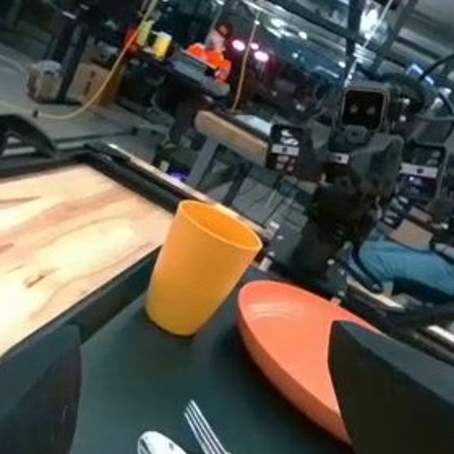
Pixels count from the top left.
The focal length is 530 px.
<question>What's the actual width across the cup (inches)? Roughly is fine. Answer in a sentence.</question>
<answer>A grasp on the cup requires a jaw opening of about 3 inches.</answer>
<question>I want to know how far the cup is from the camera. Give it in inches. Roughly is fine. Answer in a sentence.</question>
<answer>The cup is at a depth of 17 inches.</answer>
